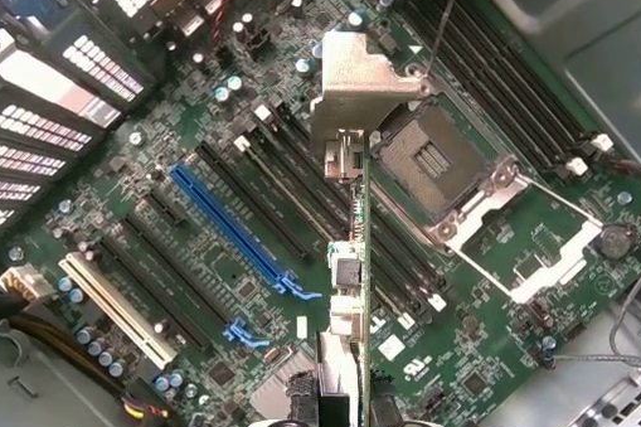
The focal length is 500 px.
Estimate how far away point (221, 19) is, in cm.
28.7
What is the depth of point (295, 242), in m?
0.296
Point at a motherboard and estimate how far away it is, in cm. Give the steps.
Pixel: (190, 258)
Edge pixels: (151, 385), (533, 55)
Span in the image = √((533 − 151)² + (385 − 55)²) = 505 px
Real span ≈ 30.6 cm
Depth = focal length × real span / span in the image = 500 × 30.6 / 505 = 30.3 cm
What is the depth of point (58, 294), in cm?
29.7
